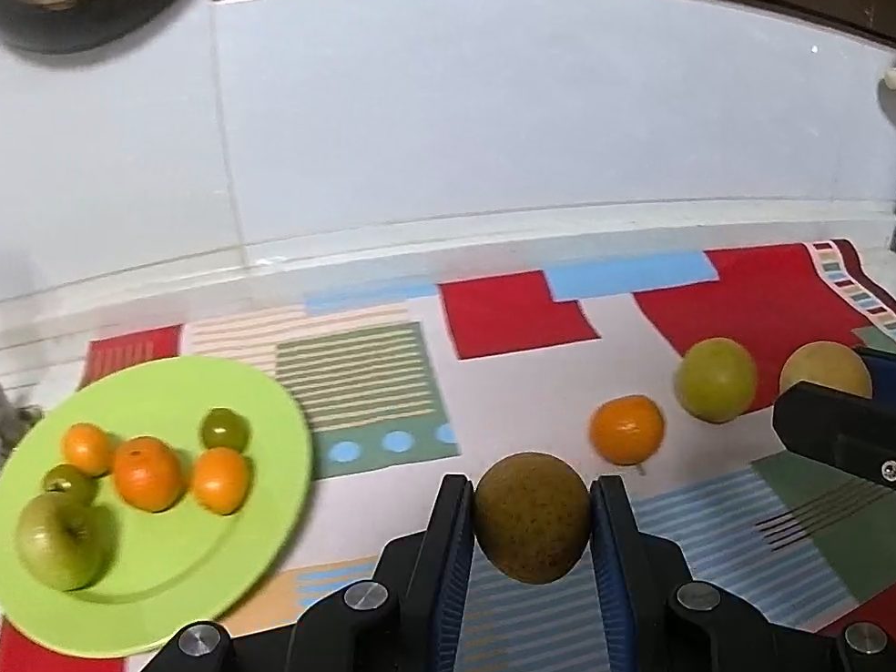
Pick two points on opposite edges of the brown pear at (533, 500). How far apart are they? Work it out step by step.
Real size ≈ 2.8 cm
Opposite edges: (533, 452), (533, 584)
Size in the image = 584 − 452 = 132 px
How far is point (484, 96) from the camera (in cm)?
37.8
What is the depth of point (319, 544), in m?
0.25
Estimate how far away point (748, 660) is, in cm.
6.2
